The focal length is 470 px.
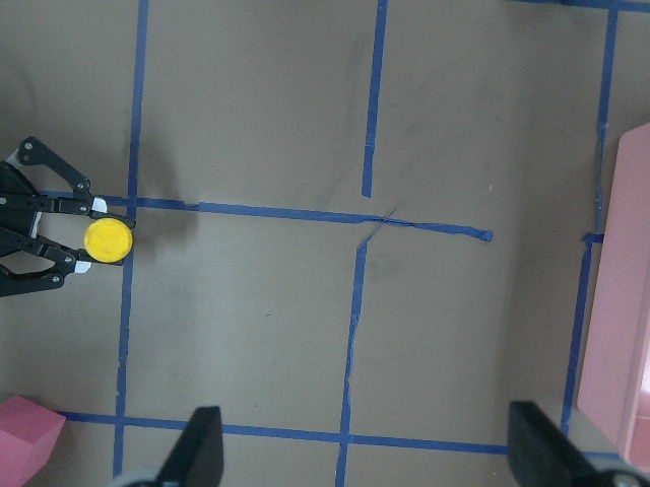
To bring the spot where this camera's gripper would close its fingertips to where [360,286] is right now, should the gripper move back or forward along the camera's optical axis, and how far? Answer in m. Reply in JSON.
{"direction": "forward", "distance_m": 0.337}

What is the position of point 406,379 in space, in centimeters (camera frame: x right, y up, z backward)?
(8.6, -14.4, -50.4)

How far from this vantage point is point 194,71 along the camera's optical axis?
1.580 feet

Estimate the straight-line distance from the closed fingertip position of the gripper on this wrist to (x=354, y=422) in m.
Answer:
0.372

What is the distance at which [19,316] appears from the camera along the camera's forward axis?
50.0cm

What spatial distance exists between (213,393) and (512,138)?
41.3cm

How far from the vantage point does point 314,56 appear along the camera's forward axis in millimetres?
481

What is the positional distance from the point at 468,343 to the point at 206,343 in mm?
278

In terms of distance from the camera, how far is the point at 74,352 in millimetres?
503

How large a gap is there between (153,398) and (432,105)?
0.427 m

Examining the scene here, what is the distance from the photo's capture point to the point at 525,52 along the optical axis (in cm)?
48.0

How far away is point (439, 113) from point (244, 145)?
204 millimetres

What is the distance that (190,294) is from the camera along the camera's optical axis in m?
0.498

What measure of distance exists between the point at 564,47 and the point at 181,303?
18.77 inches

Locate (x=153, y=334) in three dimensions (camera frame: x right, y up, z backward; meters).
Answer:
(-0.183, -0.095, -0.501)

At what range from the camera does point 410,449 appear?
0.509 m

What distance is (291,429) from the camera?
0.508 metres

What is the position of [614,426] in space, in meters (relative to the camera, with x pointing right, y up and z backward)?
(0.262, -0.165, -0.426)

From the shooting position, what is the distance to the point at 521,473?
5.35 inches

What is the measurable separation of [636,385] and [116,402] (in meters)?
0.506

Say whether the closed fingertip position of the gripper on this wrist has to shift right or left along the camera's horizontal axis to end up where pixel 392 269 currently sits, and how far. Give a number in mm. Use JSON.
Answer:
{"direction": "right", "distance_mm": 57}

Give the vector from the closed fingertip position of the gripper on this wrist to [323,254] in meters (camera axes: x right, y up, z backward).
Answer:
(-0.015, 0.048, -0.334)
